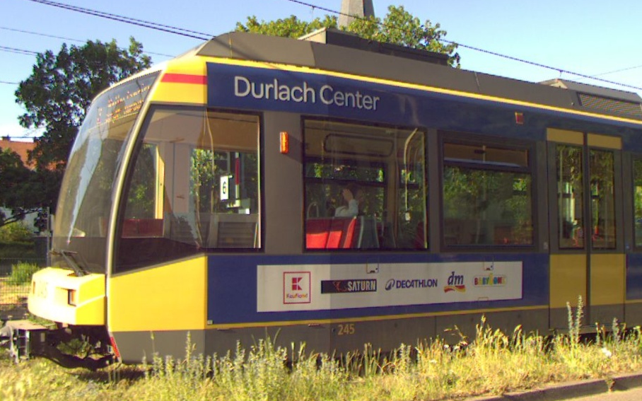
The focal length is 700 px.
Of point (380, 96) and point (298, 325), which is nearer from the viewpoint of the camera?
point (298, 325)

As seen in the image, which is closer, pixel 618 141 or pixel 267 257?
pixel 267 257

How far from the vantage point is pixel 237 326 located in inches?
245

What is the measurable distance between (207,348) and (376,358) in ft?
6.70

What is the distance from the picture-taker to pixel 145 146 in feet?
27.1

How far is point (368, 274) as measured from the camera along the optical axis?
7.11 meters

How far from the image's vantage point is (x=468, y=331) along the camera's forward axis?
26.0ft

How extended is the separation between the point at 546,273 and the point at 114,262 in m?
5.42

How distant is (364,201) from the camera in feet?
34.3

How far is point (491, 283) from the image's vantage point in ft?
27.0

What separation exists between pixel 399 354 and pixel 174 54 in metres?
3.44

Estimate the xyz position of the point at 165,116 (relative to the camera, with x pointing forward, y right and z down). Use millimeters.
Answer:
(8180, -1857, -966)

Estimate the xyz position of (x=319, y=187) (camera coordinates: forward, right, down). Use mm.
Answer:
(7315, -22, -125)

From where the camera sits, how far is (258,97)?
6426 mm

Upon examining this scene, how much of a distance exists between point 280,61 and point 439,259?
8.76 ft

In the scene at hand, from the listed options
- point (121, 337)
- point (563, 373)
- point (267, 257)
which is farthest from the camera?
point (563, 373)

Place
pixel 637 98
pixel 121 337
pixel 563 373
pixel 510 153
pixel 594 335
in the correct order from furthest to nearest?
pixel 637 98 > pixel 594 335 > pixel 510 153 > pixel 563 373 > pixel 121 337

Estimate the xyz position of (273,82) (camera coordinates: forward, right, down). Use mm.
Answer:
(6538, -448, -1056)

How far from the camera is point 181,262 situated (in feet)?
19.5

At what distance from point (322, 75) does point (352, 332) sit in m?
2.45

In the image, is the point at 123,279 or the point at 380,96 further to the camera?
the point at 380,96

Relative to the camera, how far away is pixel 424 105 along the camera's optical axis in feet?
25.3

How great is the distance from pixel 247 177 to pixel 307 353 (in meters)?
1.68
